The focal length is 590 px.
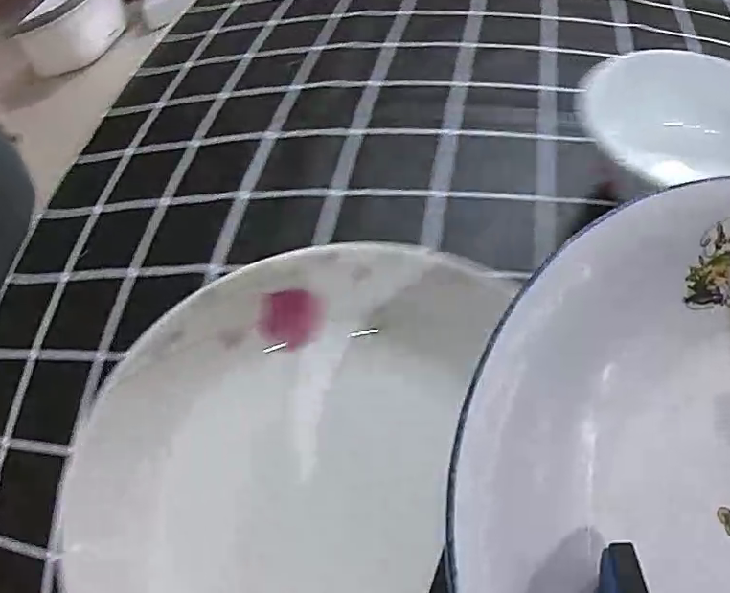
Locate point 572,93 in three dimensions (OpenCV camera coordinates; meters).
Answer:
(0.110, -0.120, 0.309)

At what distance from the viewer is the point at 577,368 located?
0.114 metres

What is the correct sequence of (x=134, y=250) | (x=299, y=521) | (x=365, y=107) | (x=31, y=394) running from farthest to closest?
(x=365, y=107) → (x=134, y=250) → (x=31, y=394) → (x=299, y=521)

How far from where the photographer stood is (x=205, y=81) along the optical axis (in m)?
0.376

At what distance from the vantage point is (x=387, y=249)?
0.663 ft

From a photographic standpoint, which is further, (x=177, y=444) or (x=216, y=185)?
(x=216, y=185)

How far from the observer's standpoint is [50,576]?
0.204 metres

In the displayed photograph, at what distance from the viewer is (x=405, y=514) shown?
0.178 metres

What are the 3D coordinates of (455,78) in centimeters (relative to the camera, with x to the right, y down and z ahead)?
(4.6, -13.0, 33.0)

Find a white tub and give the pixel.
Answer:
(72, 21)

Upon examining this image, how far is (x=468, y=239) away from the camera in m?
0.256

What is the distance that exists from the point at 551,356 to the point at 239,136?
26.9cm

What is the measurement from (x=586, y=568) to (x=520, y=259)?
163 mm

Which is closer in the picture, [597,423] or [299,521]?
[597,423]

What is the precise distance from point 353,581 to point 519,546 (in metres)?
0.101

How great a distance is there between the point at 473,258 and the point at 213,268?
12.1cm

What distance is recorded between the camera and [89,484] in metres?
0.176

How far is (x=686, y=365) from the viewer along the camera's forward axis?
12.1cm
